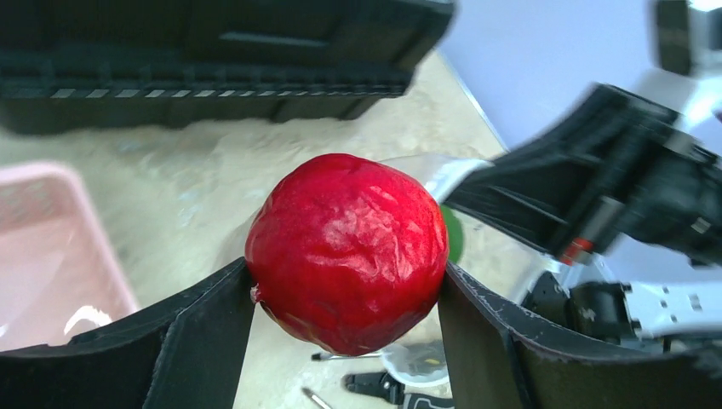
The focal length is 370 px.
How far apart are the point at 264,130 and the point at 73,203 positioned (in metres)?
0.219

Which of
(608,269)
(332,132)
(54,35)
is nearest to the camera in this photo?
(54,35)

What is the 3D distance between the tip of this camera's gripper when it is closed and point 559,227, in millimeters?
155

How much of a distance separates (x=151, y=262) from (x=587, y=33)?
2.341 ft

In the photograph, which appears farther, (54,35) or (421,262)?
(54,35)

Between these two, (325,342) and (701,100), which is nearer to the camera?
(325,342)

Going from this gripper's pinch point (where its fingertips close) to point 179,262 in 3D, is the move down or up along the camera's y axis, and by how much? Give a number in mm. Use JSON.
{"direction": "down", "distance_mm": 29}

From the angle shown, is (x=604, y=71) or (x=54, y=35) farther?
(x=604, y=71)

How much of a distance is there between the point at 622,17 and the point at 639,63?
0.255 ft

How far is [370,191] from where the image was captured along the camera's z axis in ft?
0.384

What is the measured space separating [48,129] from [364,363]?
1.245 ft

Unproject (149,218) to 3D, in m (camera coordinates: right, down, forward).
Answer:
(-0.205, 0.012, 0.346)

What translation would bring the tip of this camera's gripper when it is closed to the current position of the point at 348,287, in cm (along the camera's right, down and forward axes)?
(0.2, -0.1, -4.0)

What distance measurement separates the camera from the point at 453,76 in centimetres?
71.9

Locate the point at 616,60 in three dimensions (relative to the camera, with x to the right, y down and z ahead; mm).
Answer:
(415, -240, 600)

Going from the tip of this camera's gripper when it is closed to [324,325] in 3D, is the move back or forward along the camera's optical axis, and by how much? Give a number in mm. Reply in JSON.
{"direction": "back", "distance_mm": 38}

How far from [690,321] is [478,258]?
26.1 cm

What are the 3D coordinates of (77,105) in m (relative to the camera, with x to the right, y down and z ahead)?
(-0.231, -0.081, 0.291)

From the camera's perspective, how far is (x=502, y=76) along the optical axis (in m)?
0.726

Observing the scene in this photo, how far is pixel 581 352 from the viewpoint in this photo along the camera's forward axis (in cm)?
6.3

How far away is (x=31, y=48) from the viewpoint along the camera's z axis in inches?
8.84

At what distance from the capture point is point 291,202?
117 mm

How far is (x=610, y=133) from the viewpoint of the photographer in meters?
0.203

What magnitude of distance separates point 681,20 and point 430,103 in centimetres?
46.9

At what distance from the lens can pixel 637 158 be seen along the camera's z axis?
203mm

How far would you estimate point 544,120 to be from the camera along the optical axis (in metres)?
0.721

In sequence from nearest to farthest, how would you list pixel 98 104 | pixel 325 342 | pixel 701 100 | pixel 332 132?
pixel 325 342, pixel 701 100, pixel 98 104, pixel 332 132
